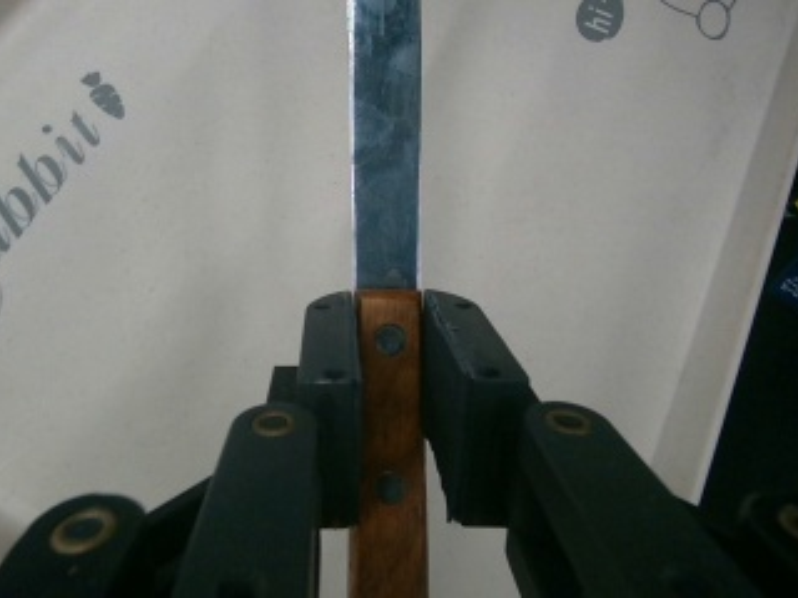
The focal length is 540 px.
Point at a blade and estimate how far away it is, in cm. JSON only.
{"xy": [377, 257], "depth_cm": 9.6}
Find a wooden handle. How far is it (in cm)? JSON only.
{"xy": [390, 541], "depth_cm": 8.7}
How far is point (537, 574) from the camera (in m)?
0.066
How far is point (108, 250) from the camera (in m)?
0.162
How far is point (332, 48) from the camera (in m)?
0.193
